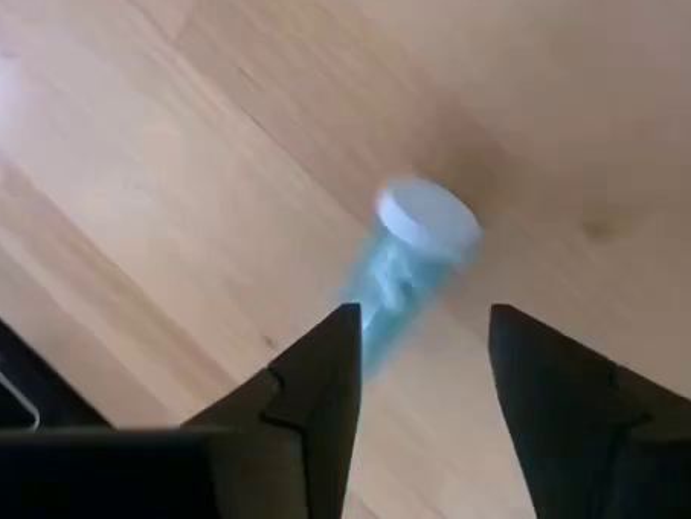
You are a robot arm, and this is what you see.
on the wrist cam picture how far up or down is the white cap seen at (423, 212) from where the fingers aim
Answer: up 15 millimeters
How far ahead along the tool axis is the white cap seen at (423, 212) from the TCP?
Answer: around 33 millimeters
